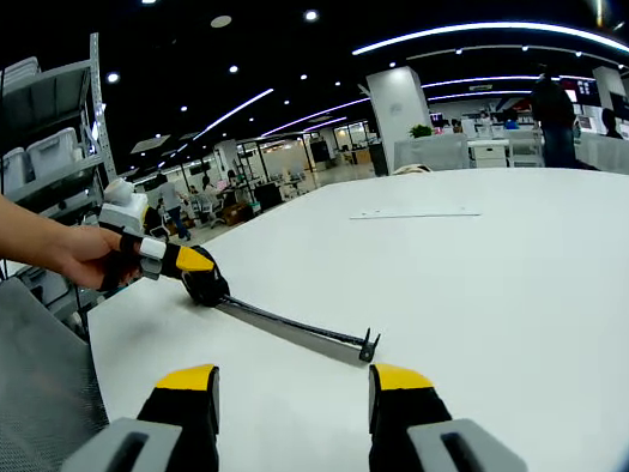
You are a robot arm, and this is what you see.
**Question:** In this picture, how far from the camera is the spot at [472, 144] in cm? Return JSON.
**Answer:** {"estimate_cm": 246.2}

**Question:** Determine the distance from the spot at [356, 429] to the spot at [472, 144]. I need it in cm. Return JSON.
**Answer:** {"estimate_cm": 322.8}

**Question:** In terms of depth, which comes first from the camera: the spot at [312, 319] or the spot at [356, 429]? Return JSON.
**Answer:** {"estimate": "spot at [356, 429]"}

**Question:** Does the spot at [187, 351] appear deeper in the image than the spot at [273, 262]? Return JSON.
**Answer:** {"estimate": false}

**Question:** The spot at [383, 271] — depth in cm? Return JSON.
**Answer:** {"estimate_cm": 32.2}

